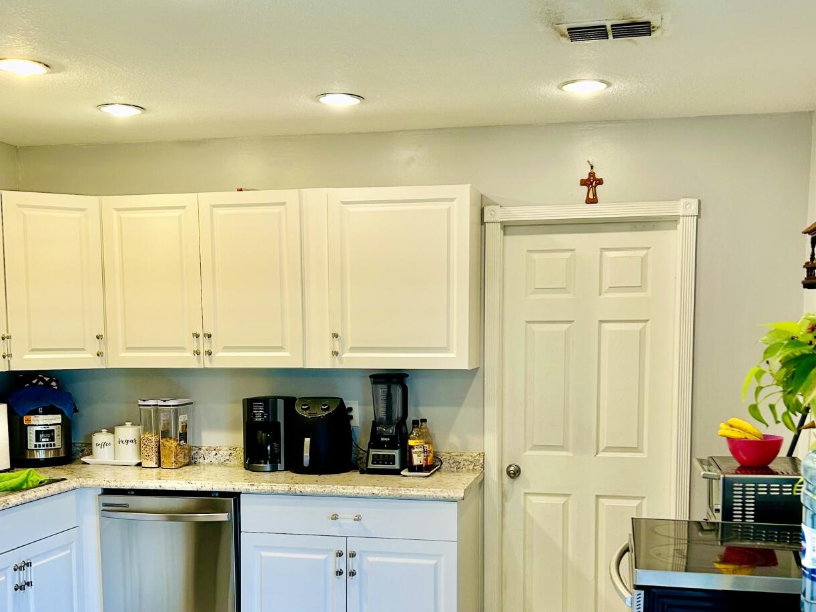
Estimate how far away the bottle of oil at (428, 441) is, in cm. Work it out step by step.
Opposite edges: (425, 418), (430, 471)
True size ≈ 24.1 cm
Size in the image = √((430 − 425)² + (471 − 418)²) = 53 px
Focal length ≈ 1000 px
Distance = focal length × true size ÷ size in the image = 1000 × 24.1 ÷ 53 = 454.7 cm
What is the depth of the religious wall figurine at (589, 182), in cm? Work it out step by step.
Opposite edges: (589, 161), (593, 204)
True size ≈ 18.8 cm
Size in the image = √((593 − 589)² + (204 − 161)²) = 43 px
Distance = focal length × true size ÷ size in the image = 1000 × 18.8 ÷ 43 = 437.2 cm
